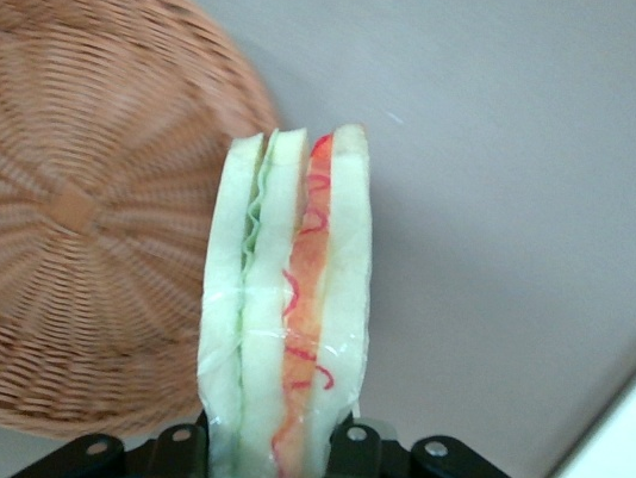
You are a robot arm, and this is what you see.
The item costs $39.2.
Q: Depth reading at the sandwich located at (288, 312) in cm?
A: 12.8
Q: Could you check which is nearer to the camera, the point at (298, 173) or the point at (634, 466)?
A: point at (298, 173)
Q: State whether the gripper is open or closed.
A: The gripper is partly open, with its jaws apart on either side of the food.
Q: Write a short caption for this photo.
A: Wrapped sandwich beside a wicker basket
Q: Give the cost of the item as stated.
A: $39.2
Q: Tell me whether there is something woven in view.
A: Yes, there is a round, brown woven item on the left.
